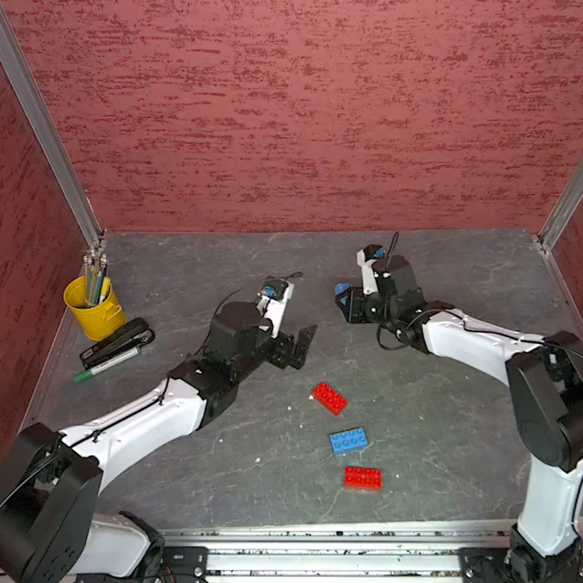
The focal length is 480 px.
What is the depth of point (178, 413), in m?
0.569
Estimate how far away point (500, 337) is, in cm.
58.9
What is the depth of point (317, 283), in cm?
113.9
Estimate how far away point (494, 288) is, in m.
1.136
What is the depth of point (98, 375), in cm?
97.3
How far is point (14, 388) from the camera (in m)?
0.938
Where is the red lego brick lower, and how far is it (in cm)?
(354, 478), 83.8 cm
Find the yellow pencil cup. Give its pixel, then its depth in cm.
(98, 321), 97.8 cm
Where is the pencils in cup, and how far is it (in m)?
(96, 272), 0.944 m
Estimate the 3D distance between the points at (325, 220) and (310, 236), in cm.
5.9
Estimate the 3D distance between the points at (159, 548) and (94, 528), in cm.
19.2
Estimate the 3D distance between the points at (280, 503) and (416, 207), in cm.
75.3
